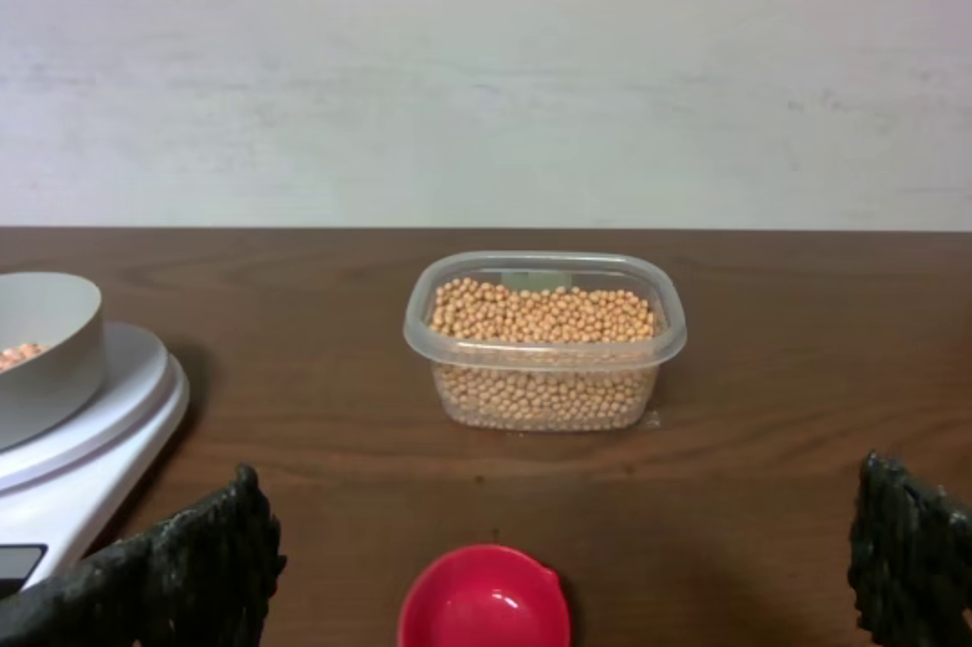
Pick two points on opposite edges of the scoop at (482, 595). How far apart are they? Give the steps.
True size ≈ 5.9 cm
Edge pixels: (408, 595), (561, 595)
Size in the image = 561 − 408 = 153 px
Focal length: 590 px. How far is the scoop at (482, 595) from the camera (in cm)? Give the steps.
Distance from the camera = focal length × true size / size in the image = 590 × 5.9 / 153 = 22.8 cm
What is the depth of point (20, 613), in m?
0.06
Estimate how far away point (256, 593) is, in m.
0.09
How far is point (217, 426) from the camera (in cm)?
34.5
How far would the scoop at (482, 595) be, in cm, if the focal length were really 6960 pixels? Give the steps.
Distance from the camera = focal length × true size / size in the image = 6960 × 5.9 / 153 = 268.4 cm
